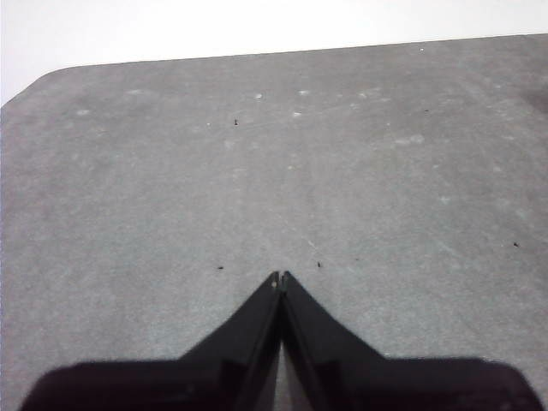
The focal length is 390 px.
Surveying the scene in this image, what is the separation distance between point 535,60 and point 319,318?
650 mm

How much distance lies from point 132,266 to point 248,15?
19.90 inches

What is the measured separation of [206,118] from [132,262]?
24.2 centimetres

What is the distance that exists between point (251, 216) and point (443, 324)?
6.48 inches

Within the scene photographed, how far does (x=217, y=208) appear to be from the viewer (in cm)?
33.6

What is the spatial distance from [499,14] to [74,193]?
27.61 inches

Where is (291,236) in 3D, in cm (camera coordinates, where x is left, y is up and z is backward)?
(-0.9, -2.4, -30.3)

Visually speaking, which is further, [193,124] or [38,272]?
[193,124]

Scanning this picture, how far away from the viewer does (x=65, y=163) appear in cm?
40.9

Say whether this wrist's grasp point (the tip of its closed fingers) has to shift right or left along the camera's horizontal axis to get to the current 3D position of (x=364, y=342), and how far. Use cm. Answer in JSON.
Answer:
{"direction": "right", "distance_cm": 1.9}

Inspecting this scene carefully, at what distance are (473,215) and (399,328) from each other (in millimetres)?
131

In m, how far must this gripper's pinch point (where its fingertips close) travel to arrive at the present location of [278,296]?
0.023

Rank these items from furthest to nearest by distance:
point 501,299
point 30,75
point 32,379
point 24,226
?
point 30,75 → point 24,226 → point 501,299 → point 32,379

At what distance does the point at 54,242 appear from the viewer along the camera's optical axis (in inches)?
12.31

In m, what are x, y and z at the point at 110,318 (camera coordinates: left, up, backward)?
(0.109, -0.072, -0.251)

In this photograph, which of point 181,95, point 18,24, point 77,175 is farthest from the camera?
point 18,24

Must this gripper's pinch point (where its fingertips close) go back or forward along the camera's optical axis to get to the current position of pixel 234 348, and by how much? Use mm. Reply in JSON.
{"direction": "back", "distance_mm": 50}

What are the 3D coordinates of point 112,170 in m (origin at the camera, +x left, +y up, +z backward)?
(0.170, 0.036, -0.395)

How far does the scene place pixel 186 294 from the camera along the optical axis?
0.263 meters

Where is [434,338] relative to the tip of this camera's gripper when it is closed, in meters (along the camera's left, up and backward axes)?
(-0.090, -0.051, -0.095)

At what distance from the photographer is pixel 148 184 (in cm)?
37.1

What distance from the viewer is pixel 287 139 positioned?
1.404ft

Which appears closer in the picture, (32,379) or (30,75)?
(32,379)

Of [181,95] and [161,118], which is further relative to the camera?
[181,95]

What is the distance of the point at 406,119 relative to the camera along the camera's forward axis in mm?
448

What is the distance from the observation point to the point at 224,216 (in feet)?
1.072

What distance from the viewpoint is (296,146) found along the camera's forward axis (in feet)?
1.354
